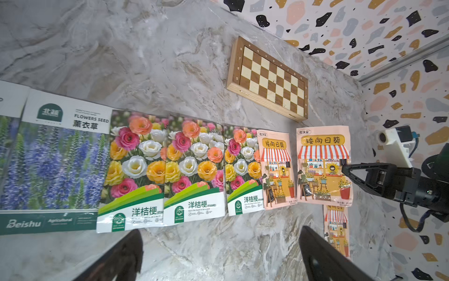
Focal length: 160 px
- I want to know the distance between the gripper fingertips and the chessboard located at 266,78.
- Distance is 373 mm.
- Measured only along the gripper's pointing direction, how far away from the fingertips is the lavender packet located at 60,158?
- Approximately 123 mm.
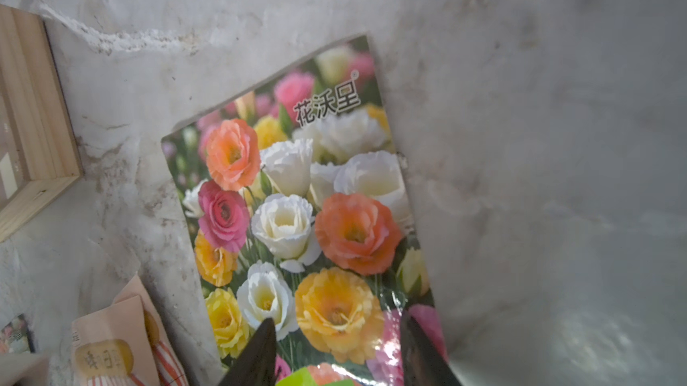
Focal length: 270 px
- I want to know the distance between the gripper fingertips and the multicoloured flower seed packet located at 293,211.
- Distance is 46 mm.
